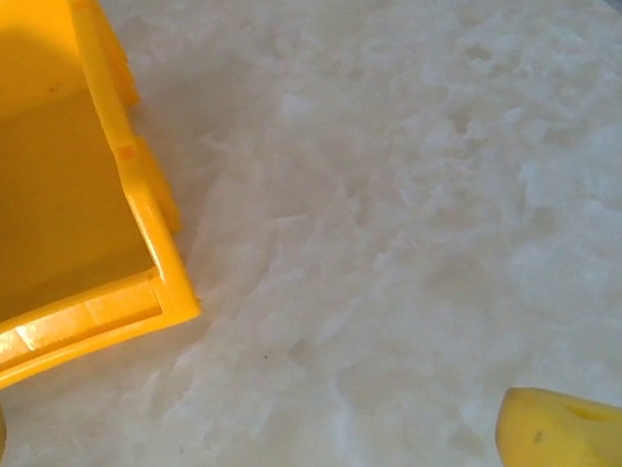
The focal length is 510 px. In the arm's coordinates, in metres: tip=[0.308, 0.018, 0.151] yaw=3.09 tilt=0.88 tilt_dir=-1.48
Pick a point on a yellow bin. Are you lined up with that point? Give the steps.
Yellow bin: at (5, 168)
Spot straight below the gripper: (304, 432)
Gap right in the image: about -0.167 m
Gap up in the image: about 0.146 m
Image right, in the arm's axes = (cos(yaw), sin(yaw)) = (cos(3.09), sin(3.09)) = (-0.999, 0.052)
Image up, in the arm's axes = (-sin(yaw), cos(yaw)) = (-0.052, -0.999)
Move = gap right * image right + gap up * image up = -0.167 * (-0.999, 0.052) + 0.146 * (-0.052, -0.999) = (0.159, -0.155) m
Goal = tip + move = (0.308, 0.018) + (0.159, -0.155) = (0.467, -0.137) m
Distance to move = sqrt(0.159^2 + (-0.155)^2) = 0.222 m
Lined up (within 0.02 m)? 0.222 >= 0.02, so no
